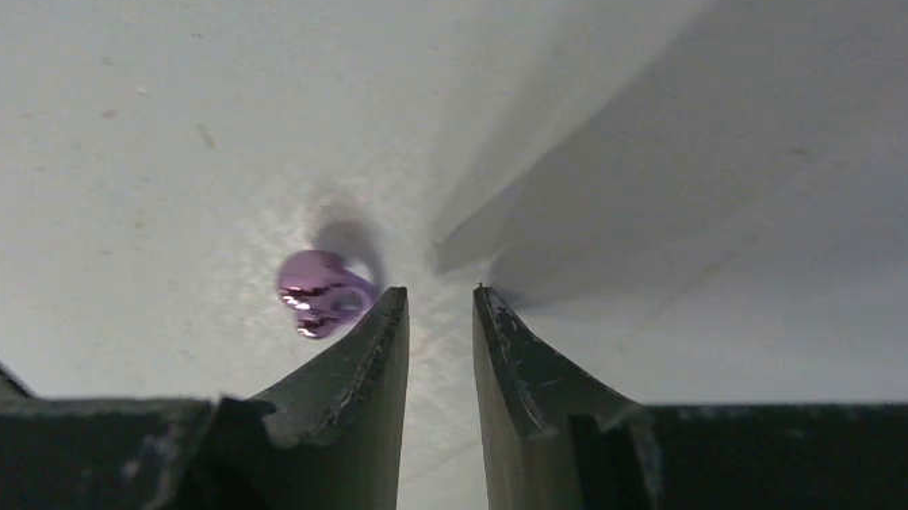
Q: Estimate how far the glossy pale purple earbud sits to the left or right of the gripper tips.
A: Seen from the wrist camera, the glossy pale purple earbud is offset from the fingertips by 3.2 cm left.
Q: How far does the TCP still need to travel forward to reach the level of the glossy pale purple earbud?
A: To be level with the glossy pale purple earbud, the gripper must still advance 1.0 cm.
